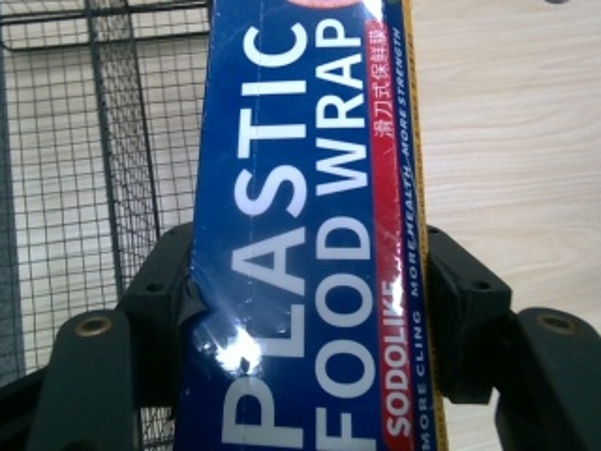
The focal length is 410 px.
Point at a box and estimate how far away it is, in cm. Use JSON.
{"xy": [308, 363], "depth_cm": 7.5}
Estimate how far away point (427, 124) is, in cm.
38.7
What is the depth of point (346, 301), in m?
0.078
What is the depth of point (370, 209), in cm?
8.3
